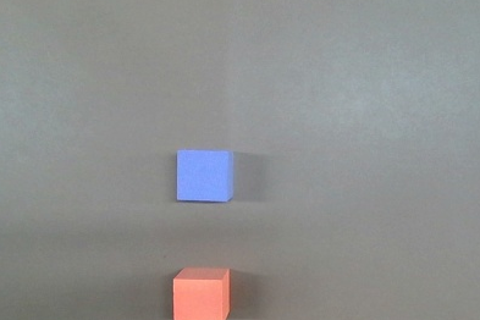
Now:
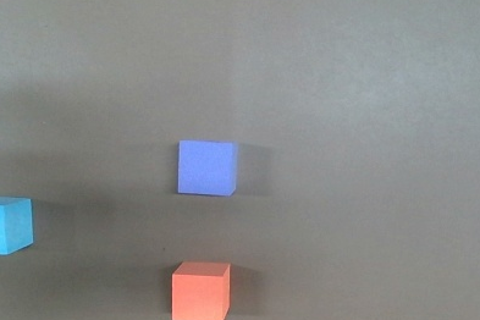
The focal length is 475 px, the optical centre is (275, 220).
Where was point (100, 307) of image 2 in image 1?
[104, 314]
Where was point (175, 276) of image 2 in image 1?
[176, 281]
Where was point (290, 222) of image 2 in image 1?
[285, 227]
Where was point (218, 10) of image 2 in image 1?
[211, 26]
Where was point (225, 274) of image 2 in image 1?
[224, 278]
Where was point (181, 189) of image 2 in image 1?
[180, 197]
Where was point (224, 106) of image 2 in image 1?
[219, 117]
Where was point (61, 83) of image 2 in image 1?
[64, 99]
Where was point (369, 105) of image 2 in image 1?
[358, 112]
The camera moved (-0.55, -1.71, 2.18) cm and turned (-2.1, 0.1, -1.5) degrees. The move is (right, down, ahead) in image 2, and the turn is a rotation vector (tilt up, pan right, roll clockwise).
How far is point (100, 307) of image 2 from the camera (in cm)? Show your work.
Match in image 1: (104, 314)
Lens distortion: small
Corrected for the turn = (104, 314) rotated by (2.1, -0.1, 1.5) degrees = (102, 292)
Parallax in y = 292 - 307 = -15 px
Pixels from centre = 292 - 220 = 72 px
Depth = (focal length * move down - pixels from centre * move ahead) / parallax = (475 * (-1.71) - 72 * 2.18) / (-15) = (-812.25 - 156.96) / (-15) = -969.21 / (-15) = 64.6 cm
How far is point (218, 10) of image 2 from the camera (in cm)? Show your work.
Match in image 1: (211, 26)
Lens distortion: small
Corrected for the turn = (211, 26) rotated by (2.1, -0.1, 1.5) degrees = (215, 4)
Parallax in y = 4 - 10 = -6 px, too small to triangulate
Depth ~ 55.9 cm
